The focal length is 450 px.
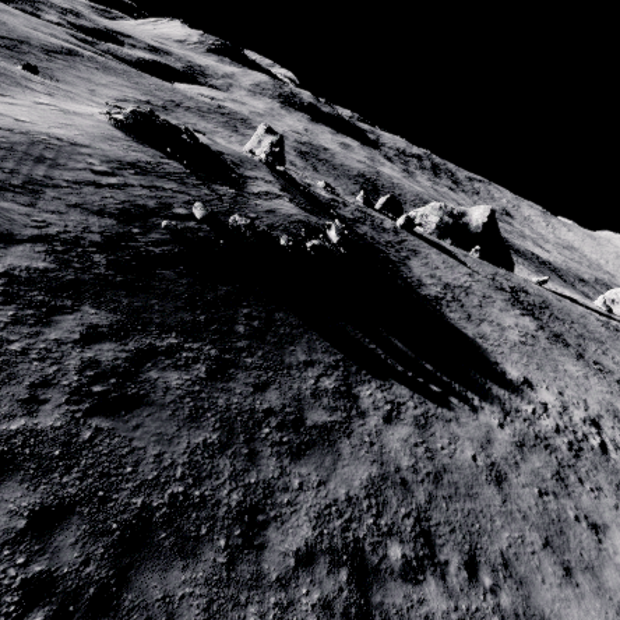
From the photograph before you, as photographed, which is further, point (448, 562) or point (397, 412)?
point (397, 412)

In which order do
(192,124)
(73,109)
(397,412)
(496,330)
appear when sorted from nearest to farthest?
(397,412) < (73,109) < (496,330) < (192,124)

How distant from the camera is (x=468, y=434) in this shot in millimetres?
14912

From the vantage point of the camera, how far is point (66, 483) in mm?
6523

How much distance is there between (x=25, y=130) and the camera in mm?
15074

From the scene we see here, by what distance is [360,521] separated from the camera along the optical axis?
375 inches

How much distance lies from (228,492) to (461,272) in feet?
100

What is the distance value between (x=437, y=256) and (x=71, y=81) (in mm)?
52092

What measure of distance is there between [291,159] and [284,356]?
221ft

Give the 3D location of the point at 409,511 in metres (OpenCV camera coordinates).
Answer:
(2.18, 4.37, 10.58)

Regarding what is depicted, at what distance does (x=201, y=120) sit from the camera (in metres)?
69.1

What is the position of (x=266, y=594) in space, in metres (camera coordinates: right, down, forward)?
(-0.67, 4.15, 7.17)

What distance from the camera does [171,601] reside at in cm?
623

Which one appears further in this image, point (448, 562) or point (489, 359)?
point (489, 359)

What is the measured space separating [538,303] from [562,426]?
23002 mm

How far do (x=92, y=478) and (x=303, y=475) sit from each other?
14.1 ft

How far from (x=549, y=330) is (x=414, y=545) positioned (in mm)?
27673

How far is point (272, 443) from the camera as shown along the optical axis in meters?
10.0

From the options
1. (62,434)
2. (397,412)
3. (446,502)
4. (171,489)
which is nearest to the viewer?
(62,434)

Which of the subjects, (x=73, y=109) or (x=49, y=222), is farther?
(x=73, y=109)

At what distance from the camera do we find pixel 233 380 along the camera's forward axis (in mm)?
11027

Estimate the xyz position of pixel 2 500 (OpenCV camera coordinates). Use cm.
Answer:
(-390, 237, 584)

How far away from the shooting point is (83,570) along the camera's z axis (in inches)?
230
